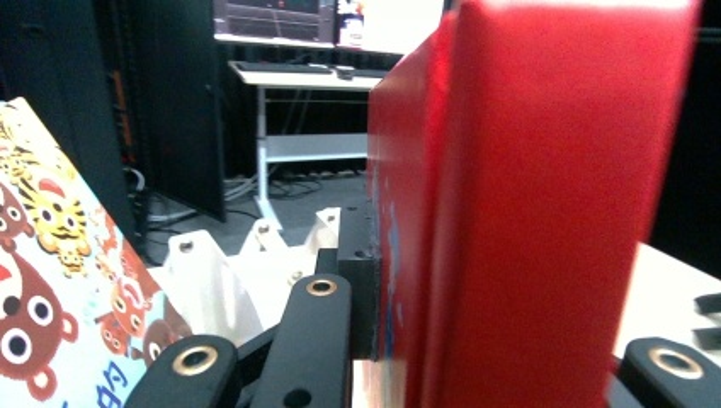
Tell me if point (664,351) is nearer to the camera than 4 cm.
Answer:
Nope
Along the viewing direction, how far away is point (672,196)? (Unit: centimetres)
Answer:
132.7 cm
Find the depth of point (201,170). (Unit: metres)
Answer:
1.548 m
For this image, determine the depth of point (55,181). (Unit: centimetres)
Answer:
17.7 cm
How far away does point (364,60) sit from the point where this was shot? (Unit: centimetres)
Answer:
212.3 cm
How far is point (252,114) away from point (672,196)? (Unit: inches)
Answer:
77.1 in
